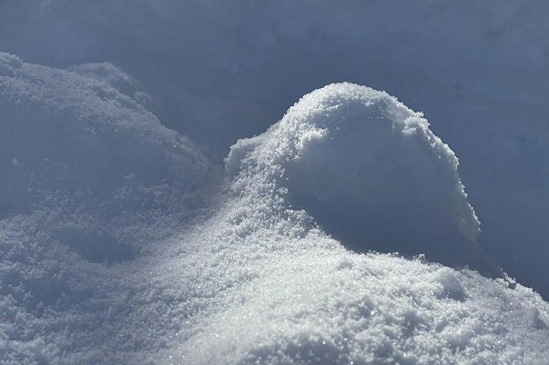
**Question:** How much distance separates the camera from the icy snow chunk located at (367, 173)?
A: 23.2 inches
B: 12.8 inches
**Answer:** A

